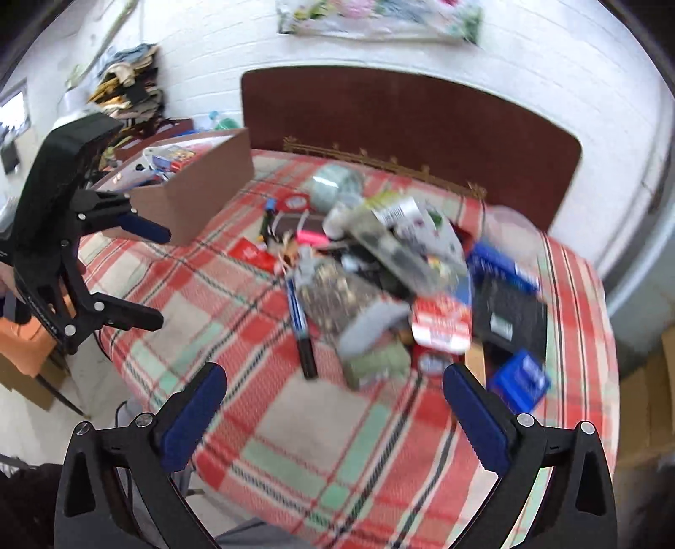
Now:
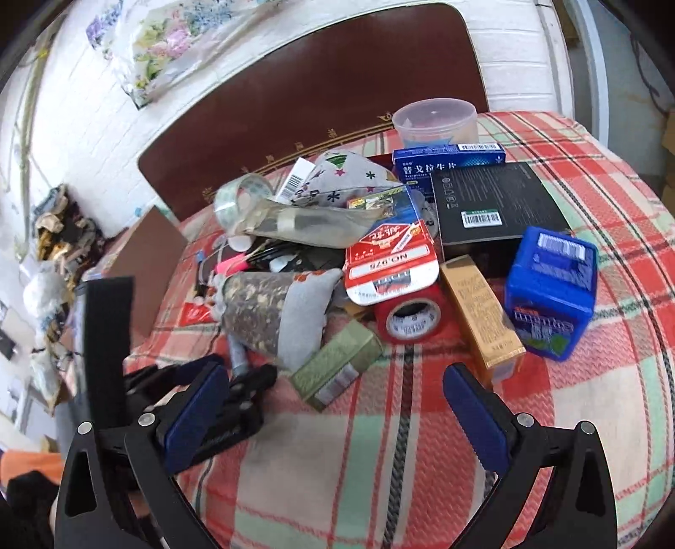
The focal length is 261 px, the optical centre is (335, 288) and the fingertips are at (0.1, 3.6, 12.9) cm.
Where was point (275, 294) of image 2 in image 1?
[360, 297]
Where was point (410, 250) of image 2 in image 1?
[458, 325]
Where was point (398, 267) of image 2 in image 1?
[448, 331]
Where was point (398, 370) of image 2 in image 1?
[410, 387]
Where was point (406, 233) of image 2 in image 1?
[459, 310]
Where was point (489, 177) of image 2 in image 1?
[520, 300]
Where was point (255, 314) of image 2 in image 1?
[339, 302]
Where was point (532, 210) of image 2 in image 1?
[530, 339]
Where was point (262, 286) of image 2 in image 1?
[353, 286]
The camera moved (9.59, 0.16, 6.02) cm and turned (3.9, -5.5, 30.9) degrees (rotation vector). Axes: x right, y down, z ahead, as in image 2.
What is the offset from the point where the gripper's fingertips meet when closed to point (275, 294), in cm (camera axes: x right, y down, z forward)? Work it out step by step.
Same point in image 1: (360, 297)
Lens distortion: small
Without the rotation = (360, 297) rotated by (-3.9, 5.5, -30.9) degrees = (390, 293)
Shift in x = 390 - 275 = 115 px
Pixels from centre = 390 - 335 = 55 px
Depth = (focal length · move right - pixels from centre · move ahead) / shift = (261 · 9.59 - 55 · 6.02) / 115 = (2502.99 - 331.1) / 115 = 2171.89 / 115 = 18.9 cm
Right of the camera ≈ -4.5 cm
Down from the camera ≈ 0.4 cm
From the fingertips = (right, down, depth) - fingertips = (-4.5, 0.4, 18.9) - (0.1, 3.6, 12.9) = (-4.6, -3.2, 6.0) cm
Would closing now pinch that exact spot? no
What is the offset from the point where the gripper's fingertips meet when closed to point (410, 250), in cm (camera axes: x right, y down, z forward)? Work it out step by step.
Same point in image 1: (458, 325)
Lens distortion: too large to triangulate
Depth ≈ 15.3 cm
Right of the camera ≈ 4.6 cm
Down from the camera ≈ -2.3 cm
From the fingertips = (right, down, depth) - fingertips = (4.6, -2.3, 15.3) - (0.1, 3.6, 12.9) = (4.5, -5.9, 2.4) cm
Would closing now pinch that exact spot? no
